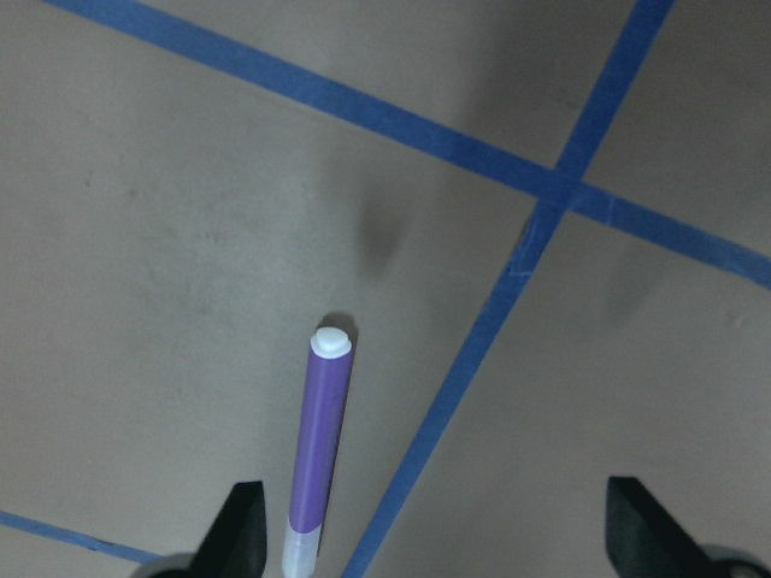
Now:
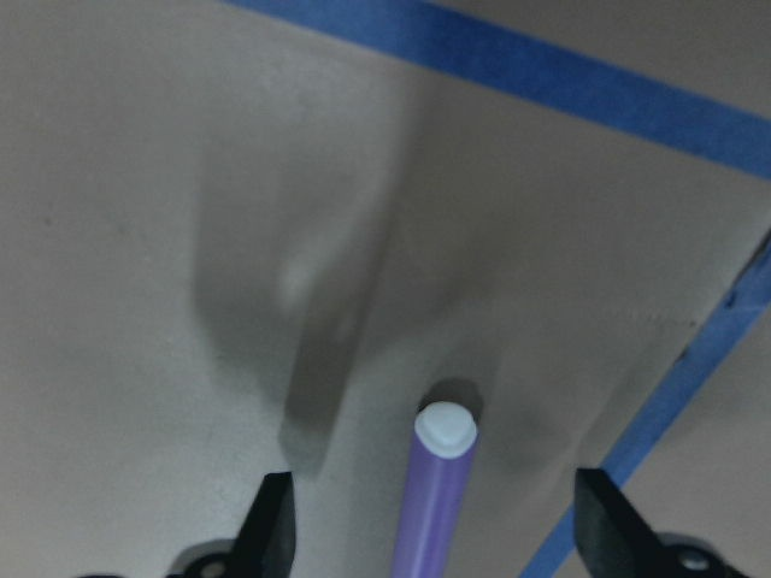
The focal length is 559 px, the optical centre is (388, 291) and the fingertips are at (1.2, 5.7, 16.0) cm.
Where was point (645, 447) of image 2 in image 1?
[471, 371]
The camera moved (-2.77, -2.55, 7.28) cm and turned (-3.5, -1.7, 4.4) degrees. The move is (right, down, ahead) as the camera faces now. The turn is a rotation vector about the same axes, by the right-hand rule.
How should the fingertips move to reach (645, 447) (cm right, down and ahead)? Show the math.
Match in image 1: (471, 371)
Lens distortion: small
With the camera's turn undone = (471, 371) rotated by (3.5, 1.7, -4.4) degrees = (492, 330)
Parallax in x = 492 - 645 = -153 px
Pixels from centre = 492 - 388 = 104 px
Depth = (focal length · move right - pixels from centre · move ahead) / parallax = (559 · (-2.77) - 104 · 7.28) / (-153) = (-1548.43 - 757.12) / (-153) = -2305.55 / (-153) = 15.1 cm
Right of the camera = (x - centre x) · depth / focal length = (645 - 388) · 15.1 / 559 = 6.9 cm
Down from the camera = (y - centre y) · depth / focal length = (447 - 291) · 15.1 / 559 = 4.2 cm
Offset = (right, down, depth) - fingertips = (6.9, 4.2, 15.1) - (1.2, 5.7, 16.0) = (5.7, -1.5, -0.9) cm
Between the fingers? no
